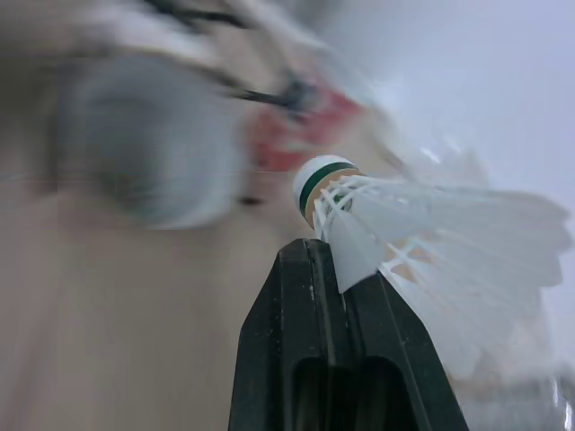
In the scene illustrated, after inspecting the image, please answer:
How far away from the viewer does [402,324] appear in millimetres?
61

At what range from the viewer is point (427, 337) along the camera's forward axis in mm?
61

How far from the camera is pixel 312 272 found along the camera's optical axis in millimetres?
70

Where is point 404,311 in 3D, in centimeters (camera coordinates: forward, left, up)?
(6.4, -2.1, -1.7)

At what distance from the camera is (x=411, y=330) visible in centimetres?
6.1

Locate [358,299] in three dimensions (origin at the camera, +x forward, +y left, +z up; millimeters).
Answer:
(64, -13, -15)

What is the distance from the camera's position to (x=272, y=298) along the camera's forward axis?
6.5 centimetres

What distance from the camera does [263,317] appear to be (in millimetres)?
62

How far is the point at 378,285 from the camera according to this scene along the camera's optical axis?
6.7 centimetres

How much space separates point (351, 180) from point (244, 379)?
2.78 inches

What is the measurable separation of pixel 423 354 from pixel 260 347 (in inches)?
1.08

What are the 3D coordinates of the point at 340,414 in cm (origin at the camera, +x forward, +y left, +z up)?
(6.0, -0.9, -3.4)

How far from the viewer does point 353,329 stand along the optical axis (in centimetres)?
6.0

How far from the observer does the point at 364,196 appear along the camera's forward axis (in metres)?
0.106
